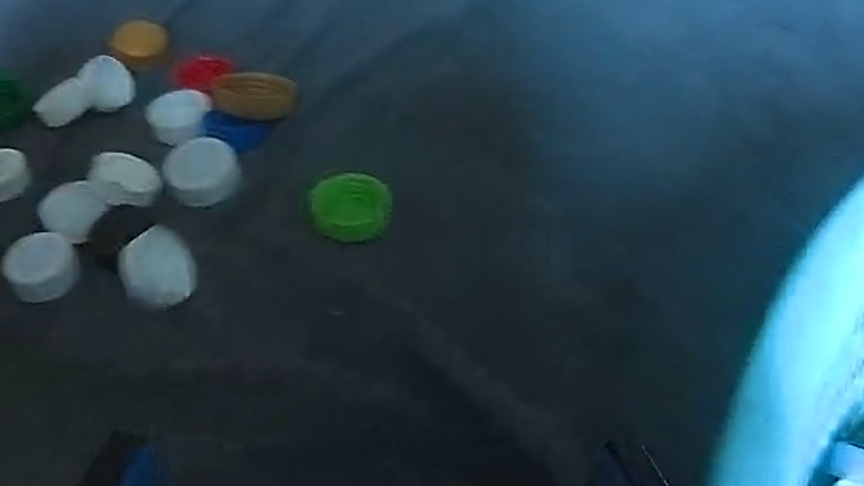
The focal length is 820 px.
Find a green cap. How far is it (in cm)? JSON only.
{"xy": [348, 209], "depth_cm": 32.8}
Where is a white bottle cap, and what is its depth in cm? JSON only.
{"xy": [0, 173], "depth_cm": 37.2}
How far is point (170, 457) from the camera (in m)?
0.271
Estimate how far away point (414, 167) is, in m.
0.357
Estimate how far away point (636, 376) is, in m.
0.278
